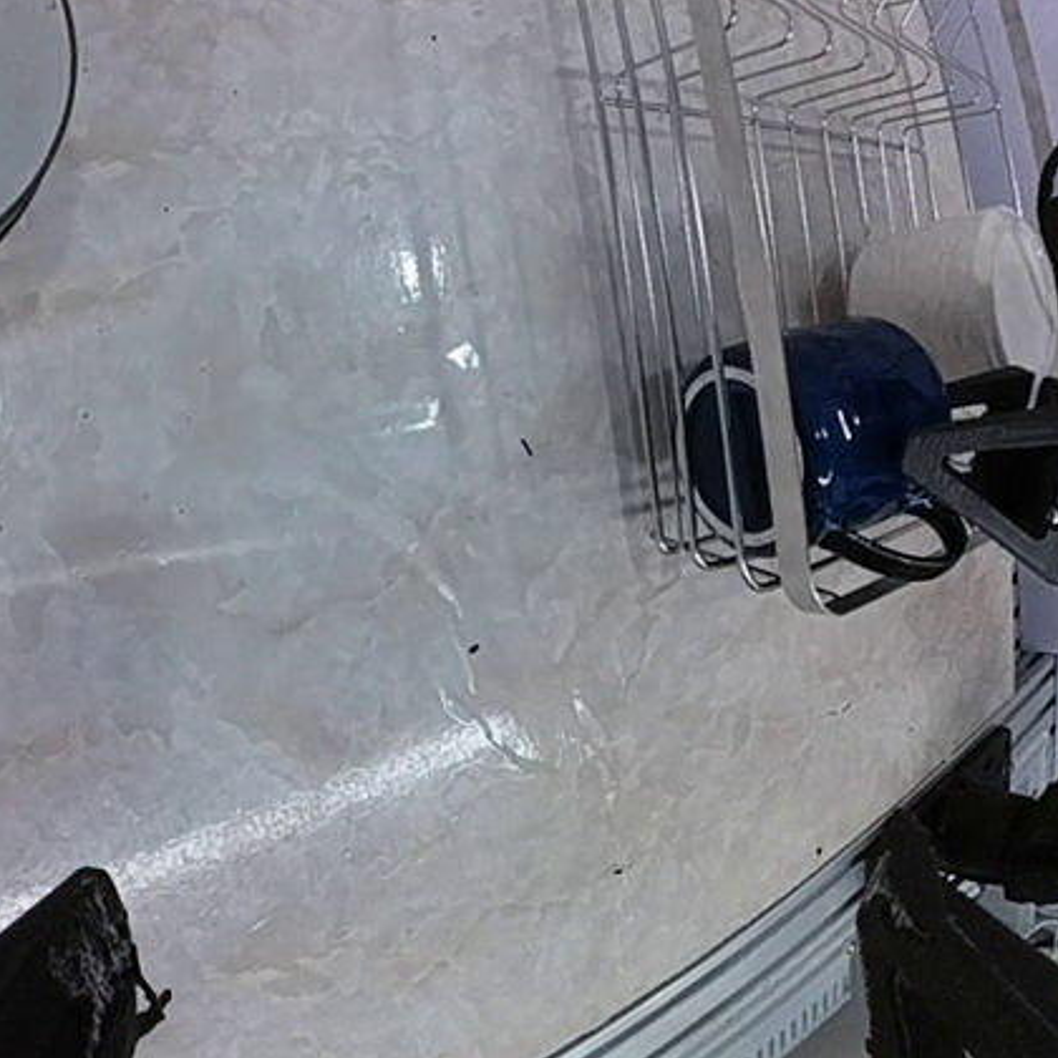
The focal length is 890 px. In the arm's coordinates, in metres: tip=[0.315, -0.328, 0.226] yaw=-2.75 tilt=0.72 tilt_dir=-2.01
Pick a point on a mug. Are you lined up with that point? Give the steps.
Mug: at (867, 386)
Going straight down, the gripper lands at: (131, 643)
Gap right in the picture: about 0.240 m
Gap up in the picture: about 0.083 m
Picture right, in the arm's axes = (cos(yaw), sin(yaw)) = (cos(-2.75), sin(-2.75)) = (-0.924, -0.382)
Picture up, in the arm's axes = (-sin(yaw), cos(yaw)) = (0.382, -0.924)
Move = gap right * picture right + gap up * picture up = 0.240 * (-0.924, -0.382) + 0.083 * (0.382, -0.924) = (-0.190, -0.168) m
New position = tip + move = (0.315, -0.328) + (-0.190, -0.168) = (0.125, -0.496) m
Length of the move = sqrt((-0.190)^2 + (-0.168)^2) = 0.254 m
Lined up (within 0.02 m)? 0.254 >= 0.02, so no
